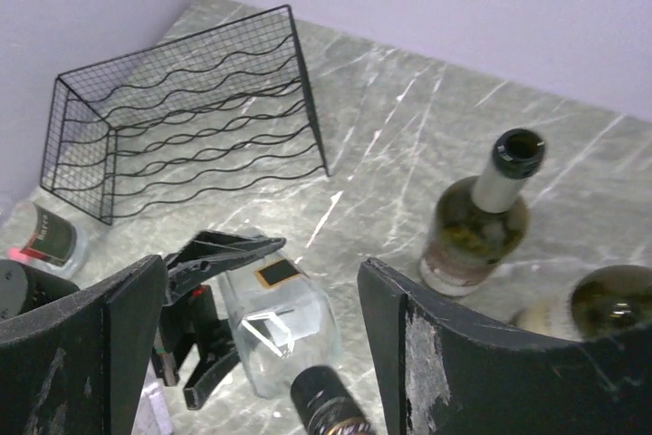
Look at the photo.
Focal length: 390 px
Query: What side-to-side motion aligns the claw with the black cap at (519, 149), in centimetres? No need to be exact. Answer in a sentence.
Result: The side offset from the fingertips to the black cap at (519, 149) works out to 15 centimetres right.
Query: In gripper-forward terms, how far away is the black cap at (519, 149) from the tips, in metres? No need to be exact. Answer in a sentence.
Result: In the pointing direction, the distance still to close between the jaws and the black cap at (519, 149) is 0.10 metres.
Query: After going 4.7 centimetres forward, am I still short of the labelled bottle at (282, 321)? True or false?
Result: False
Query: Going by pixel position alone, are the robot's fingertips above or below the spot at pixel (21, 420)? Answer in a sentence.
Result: In the photo, the robot's fingertips are above the spot at pixel (21, 420).
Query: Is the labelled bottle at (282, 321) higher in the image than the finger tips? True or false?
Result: False.
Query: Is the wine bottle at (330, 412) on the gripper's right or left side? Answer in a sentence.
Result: To grasp the wine bottle at (330, 412), the jaws have to slide right.
